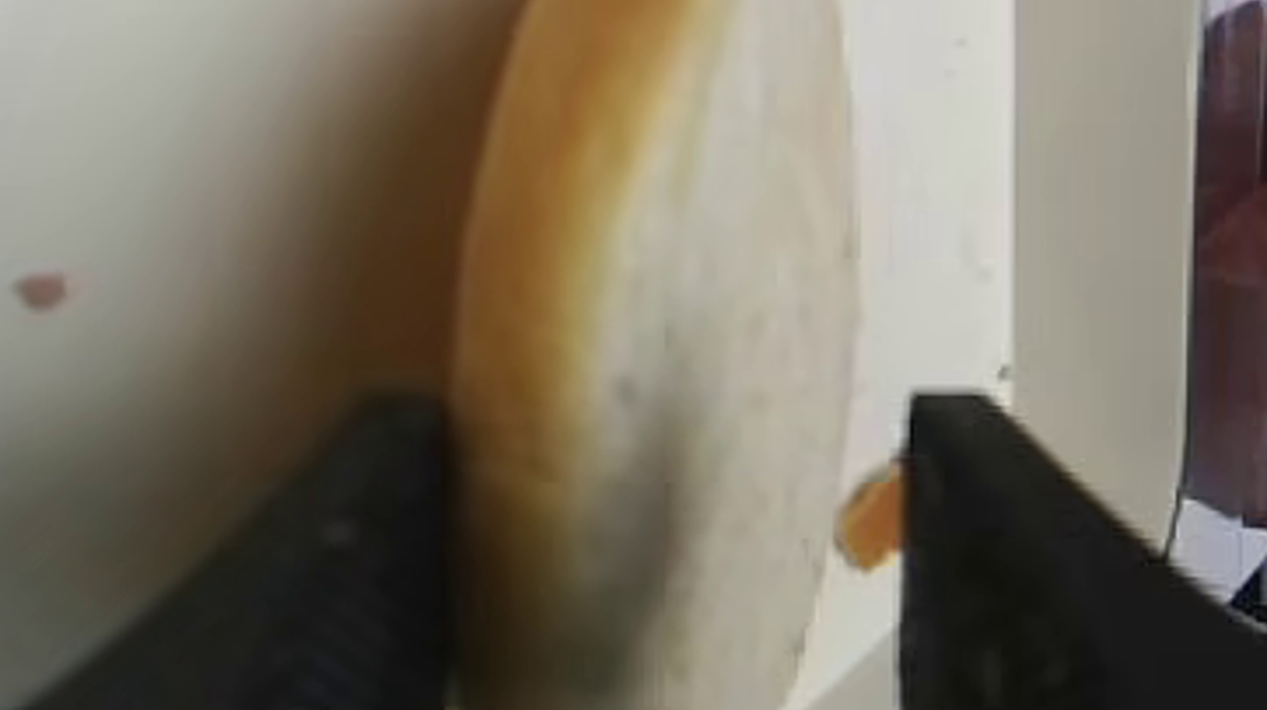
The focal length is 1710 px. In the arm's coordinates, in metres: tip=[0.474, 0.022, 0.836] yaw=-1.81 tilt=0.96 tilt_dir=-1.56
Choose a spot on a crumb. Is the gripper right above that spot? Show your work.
Crumb: pixel (40, 292)
Going straight down, the gripper lands at: (256, 399)
Gap right in the image ≈ -0.020 m
Gap up in the image ≈ 0.014 m
Image right, in the arm's axes = (cos(yaw), sin(yaw)) = (cos(-1.81), sin(-1.81)) = (-0.237, -0.972)
Image up, in the arm's axes = (-sin(yaw), cos(yaw)) = (0.972, -0.237)
Move = gap right × image right + gap up × image up = -0.020 × (-0.237, -0.972) + 0.014 × (0.972, -0.237) = (0.018, 0.016) m
Target = tip + move = (0.474, 0.022) + (0.018, 0.016) = (0.492, 0.038) m
Distance to move = √(0.018² + 0.016²) = 0.024 m
Lined up (within 0.02 m)? 0.024 ≥ 0.02, so no
